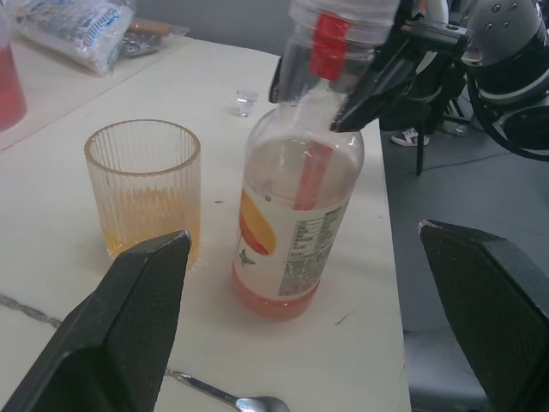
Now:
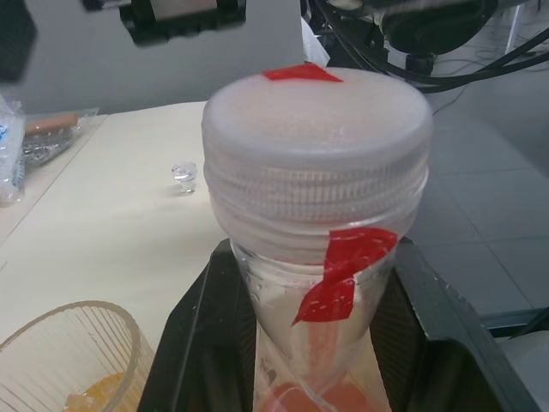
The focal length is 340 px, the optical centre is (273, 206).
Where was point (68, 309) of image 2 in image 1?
[157, 123]
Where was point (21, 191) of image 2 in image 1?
[110, 70]
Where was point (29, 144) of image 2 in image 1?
[127, 37]
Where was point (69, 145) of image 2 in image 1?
[156, 50]
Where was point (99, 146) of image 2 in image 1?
[180, 59]
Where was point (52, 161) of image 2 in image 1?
[140, 58]
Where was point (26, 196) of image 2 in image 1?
[113, 75]
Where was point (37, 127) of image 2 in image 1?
[136, 26]
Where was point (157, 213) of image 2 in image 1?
[214, 120]
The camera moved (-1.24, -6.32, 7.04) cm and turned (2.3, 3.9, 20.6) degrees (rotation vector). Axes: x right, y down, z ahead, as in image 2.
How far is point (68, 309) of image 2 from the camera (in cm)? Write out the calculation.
In image 1: (157, 123)
Lens distortion: small
Corrected for the turn = (157, 123) rotated by (-2.3, -3.9, -20.6) degrees = (112, 186)
Parallax in y = 186 - 309 = -123 px
Pixels from centre = 186 - 206 = -20 px
Depth = (focal length × move down - pixels from centre × move ahead) / parallax = (340 × (-6.32) - (-20) × 7.04) / (-123) = (-2148.8 - (-140.8)) / (-123) = -2008 / (-123) = 16.3 cm
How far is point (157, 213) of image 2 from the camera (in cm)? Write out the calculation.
In image 1: (214, 120)
Lens distortion: small
Corrected for the turn = (214, 120) rotated by (-2.3, -3.9, -20.6) degrees = (166, 163)
Parallax in y = 163 - 213 = -50 px
Pixels from centre = 163 - 206 = -43 px
Depth = (focal length × move down - pixels from centre × move ahead) / parallax = (340 × (-6.32) - (-43) × 7.04) / (-50) = (-2148.8 - (-302.72)) / (-50) = -1846.08 / (-50) = 36.9 cm
